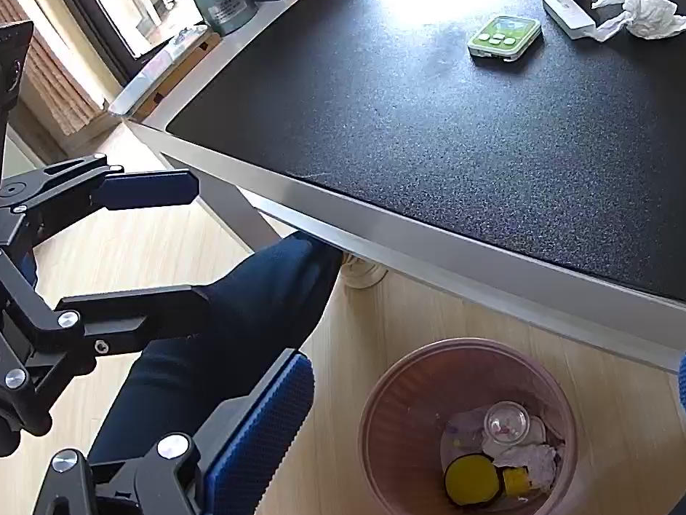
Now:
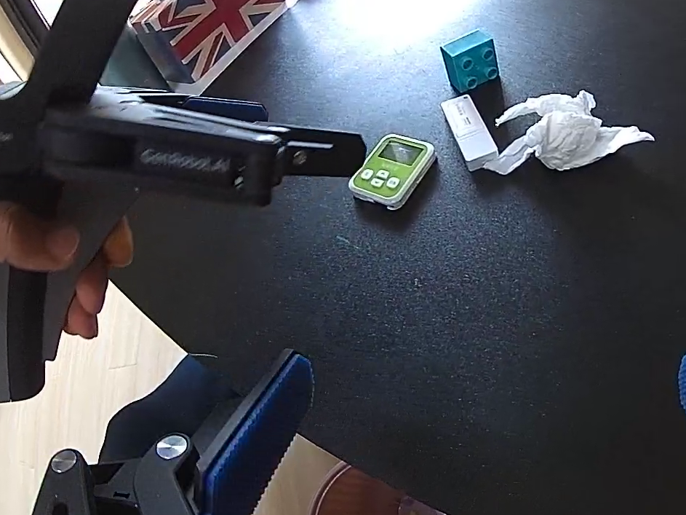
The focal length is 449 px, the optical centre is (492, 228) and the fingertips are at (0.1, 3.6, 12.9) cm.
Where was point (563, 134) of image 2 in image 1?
[650, 9]
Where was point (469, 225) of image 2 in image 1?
[576, 72]
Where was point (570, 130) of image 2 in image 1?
[656, 6]
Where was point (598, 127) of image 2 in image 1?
[673, 12]
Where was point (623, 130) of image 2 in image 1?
out of view
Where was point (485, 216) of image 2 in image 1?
[588, 66]
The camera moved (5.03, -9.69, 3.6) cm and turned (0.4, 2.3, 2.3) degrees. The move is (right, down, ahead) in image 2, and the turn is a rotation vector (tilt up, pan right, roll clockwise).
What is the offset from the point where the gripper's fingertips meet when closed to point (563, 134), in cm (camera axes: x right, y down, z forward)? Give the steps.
Match in image 1: (650, 9)
Lens distortion: too large to triangulate
Estimated depth ≈ 22.6 cm
Right of the camera = (x - centre x) * depth / focal length = (563 - 492) * 22.6 / 449 = 3.6 cm
Down from the camera = (y - centre y) * depth / focal length = (134 - 228) * 22.6 / 449 = -4.7 cm
Offset = (right, down, depth) - fingertips = (3.6, -4.7, 22.6) - (0.1, 3.6, 12.9) = (3.5, -8.3, 9.7) cm
Is that point where the fingertips would close? no
